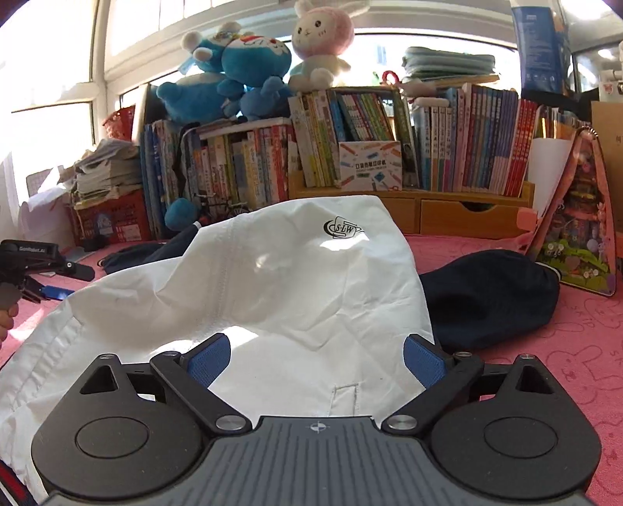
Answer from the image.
Hey, which is nearer the camera, the spot at pixel (247, 59) or the spot at pixel (132, 332)? Answer in a sentence. -> Of the two, the spot at pixel (247, 59) and the spot at pixel (132, 332), the one nearest the camera is the spot at pixel (132, 332).
Less than 0.38m from the camera: is that where the spot at pixel (298, 133) is? Yes or no? -> no
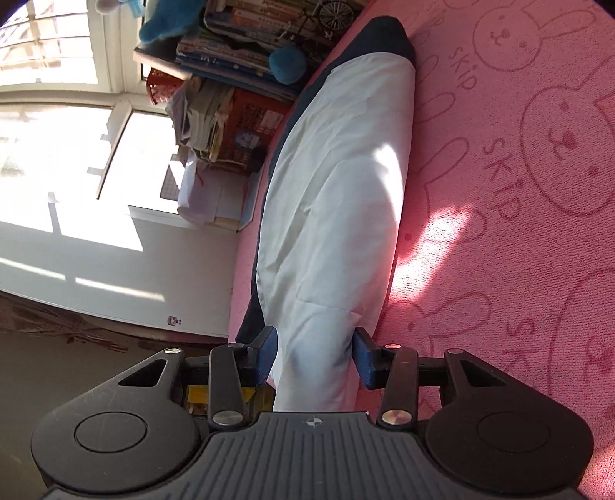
Hey, which is nearer the camera, the spot at pixel (148, 280) or the spot at pixel (334, 158)? Answer in a sentence. -> Of the two, the spot at pixel (148, 280) and the spot at pixel (334, 158), the one nearest the camera is the spot at pixel (334, 158).
Less than 2m from the camera: is that where the spot at pixel (100, 106) is? Yes or no? -> yes
